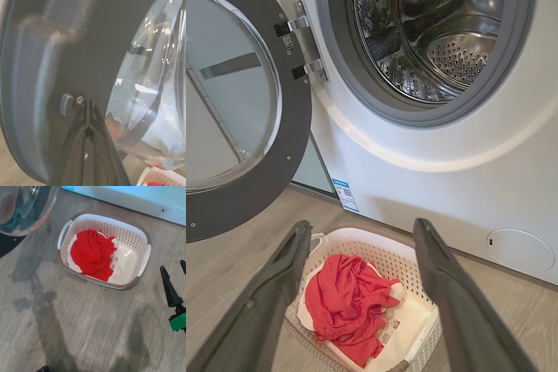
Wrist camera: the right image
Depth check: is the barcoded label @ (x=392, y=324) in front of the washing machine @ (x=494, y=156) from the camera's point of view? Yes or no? No
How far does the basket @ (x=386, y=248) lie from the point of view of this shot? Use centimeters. 51.0 cm
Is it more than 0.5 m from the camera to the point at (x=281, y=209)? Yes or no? Yes
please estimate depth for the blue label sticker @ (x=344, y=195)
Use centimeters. 74.1 cm
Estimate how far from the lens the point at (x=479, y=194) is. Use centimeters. 44.1 cm
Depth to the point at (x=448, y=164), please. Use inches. 18.0 in
